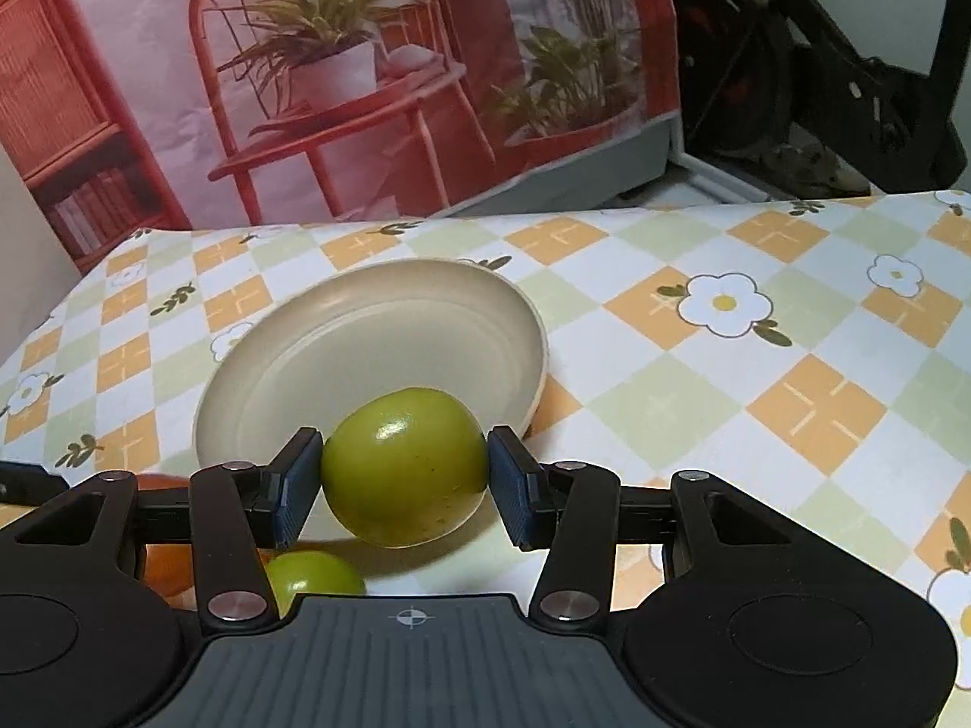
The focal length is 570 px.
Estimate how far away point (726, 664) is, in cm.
4.2
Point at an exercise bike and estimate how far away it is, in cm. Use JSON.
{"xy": [748, 77], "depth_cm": 96.2}
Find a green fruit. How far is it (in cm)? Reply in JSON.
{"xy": [407, 464], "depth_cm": 12.5}
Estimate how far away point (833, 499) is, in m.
0.176
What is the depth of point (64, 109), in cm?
70.1
